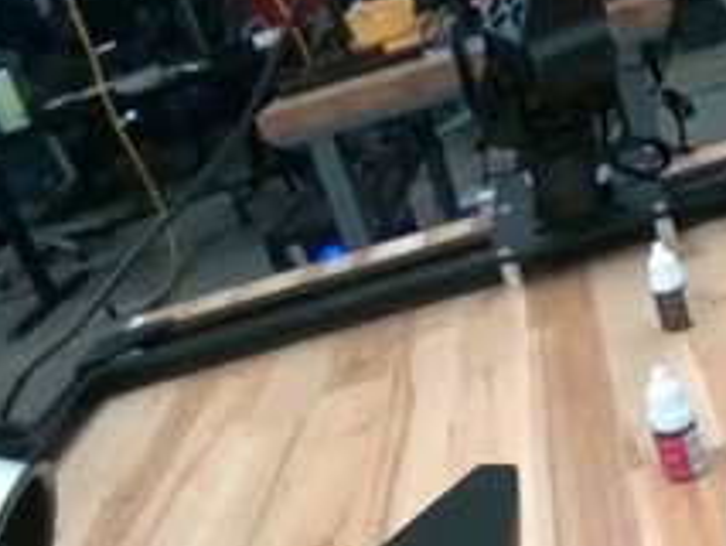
Query: what depth is the spot at (182, 158) at
A. 4.00 m
B. 6.67 m
C. 2.40 m
D. 11.13 m
Result: A. 4.00 m
Query: Compute the depth of the spot at (76, 63) in camera coordinates.
A. 8.28 m
B. 4.17 m
C. 2.10 m
Result: B. 4.17 m
Query: How far is the spot at (182, 158) located from the spot at (598, 134)?
A. 3.36 m
B. 1.82 m
C. 0.98 m
D. 6.21 m
Result: A. 3.36 m
Query: I'm checking: the spot at (100, 104) further than 7.1 m from the camera?
A. No
B. Yes
Result: A. No
Query: Quick one: depth of the spot at (598, 134)?
A. 0.74 m
B. 1.13 m
Result: A. 0.74 m
Query: Tell me the distance from the viewpoint to the spot at (189, 87).
A. 2.16 m
B. 3.92 m
Result: B. 3.92 m
